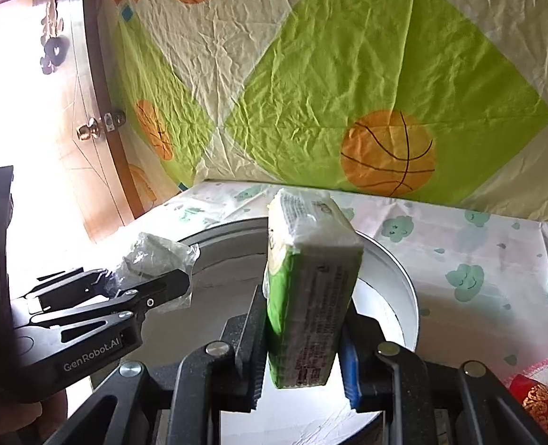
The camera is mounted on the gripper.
Quick one: depth of the tin at column 396, row 271?
218 mm

how far away is the green tissue pack at column 311, row 295 from the camera in this shot
83 mm

distance camera the packet at column 155, row 255
192 mm

The spot at pixel column 309, row 258 and the cloud-print cloth at column 509, row 262: how much farther off is the second one?
177 mm

From the viewpoint of this shot, is the spot at pixel column 543, row 197 under 600 mm away?
yes

At what distance from the camera does the spot at pixel column 206, row 300 appear?
307 mm

Looking at this photo, is the spot at pixel column 283, row 369 farther from the camera than the spot at pixel column 139, row 253?
no

